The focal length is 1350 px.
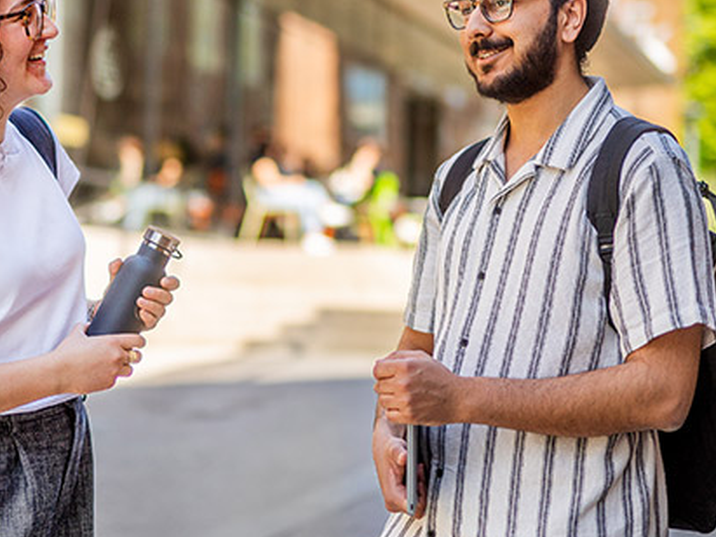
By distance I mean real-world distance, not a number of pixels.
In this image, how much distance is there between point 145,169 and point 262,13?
179 inches

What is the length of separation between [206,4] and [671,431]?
59.3 feet

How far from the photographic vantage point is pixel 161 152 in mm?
18293

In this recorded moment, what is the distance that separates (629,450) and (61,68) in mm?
14212

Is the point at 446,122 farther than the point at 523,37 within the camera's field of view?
Yes

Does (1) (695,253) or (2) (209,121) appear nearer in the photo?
(1) (695,253)

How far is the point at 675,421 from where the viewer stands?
200 cm

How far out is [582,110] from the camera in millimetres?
2181

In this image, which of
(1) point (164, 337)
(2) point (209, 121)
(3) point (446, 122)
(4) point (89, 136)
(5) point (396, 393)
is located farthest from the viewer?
(3) point (446, 122)

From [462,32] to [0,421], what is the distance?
97 cm

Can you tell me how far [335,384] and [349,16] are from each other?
590 inches

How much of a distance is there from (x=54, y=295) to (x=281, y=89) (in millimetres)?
20269

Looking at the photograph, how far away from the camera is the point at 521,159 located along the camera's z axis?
226cm

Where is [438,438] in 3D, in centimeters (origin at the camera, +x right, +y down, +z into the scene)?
(13, 27, 220)

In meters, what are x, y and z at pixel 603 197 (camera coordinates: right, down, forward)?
(0.37, -0.11, 2.06)

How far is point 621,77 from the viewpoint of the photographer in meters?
32.9

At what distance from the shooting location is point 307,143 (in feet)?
76.1

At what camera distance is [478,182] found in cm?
233

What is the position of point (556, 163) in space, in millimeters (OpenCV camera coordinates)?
(313, -166, 2134)

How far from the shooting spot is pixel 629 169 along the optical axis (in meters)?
2.04

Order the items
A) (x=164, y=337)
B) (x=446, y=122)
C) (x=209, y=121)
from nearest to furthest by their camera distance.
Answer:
(x=164, y=337) → (x=209, y=121) → (x=446, y=122)

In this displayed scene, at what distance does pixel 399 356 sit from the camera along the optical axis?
6.31 ft

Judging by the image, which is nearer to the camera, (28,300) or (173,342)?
(28,300)
